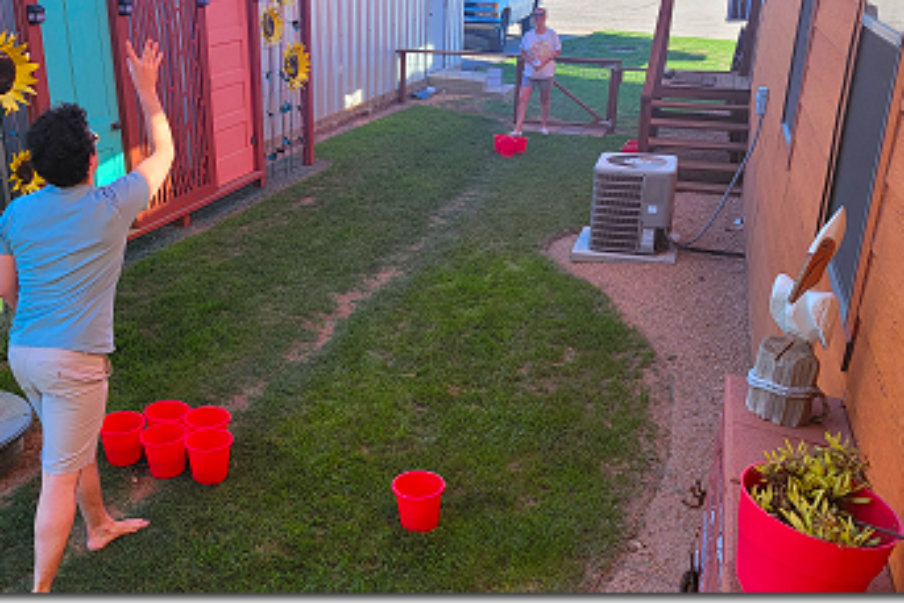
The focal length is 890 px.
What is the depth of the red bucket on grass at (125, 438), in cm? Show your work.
Endpoints: (123, 410), (123, 467)
Physical size ≈ 28.6 cm
Size in the image = 467 − 410 = 57 px
Depth = focal length × physical size ÷ size in the image = 890 × 28.6 ÷ 57 = 446.6 cm
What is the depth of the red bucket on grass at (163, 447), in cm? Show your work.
Endpoints: (163, 422), (163, 479)
Physical size ≈ 28.0 cm
Size in the image = 479 − 422 = 57 px
Depth = focal length × physical size ÷ size in the image = 890 × 28.0 ÷ 57 = 437.2 cm
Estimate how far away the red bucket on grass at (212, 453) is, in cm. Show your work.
Endpoints: (209, 427), (209, 485)
Physical size ≈ 28.0 cm
Size in the image = 485 − 427 = 58 px
Depth = focal length × physical size ÷ size in the image = 890 × 28.0 ÷ 58 = 429.7 cm
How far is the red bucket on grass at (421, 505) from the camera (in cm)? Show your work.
Endpoints: (418, 470), (418, 532)
Physical size ≈ 27.7 cm
Size in the image = 532 − 470 = 62 px
Depth = focal length × physical size ÷ size in the image = 890 × 27.7 ÷ 62 = 397.6 cm
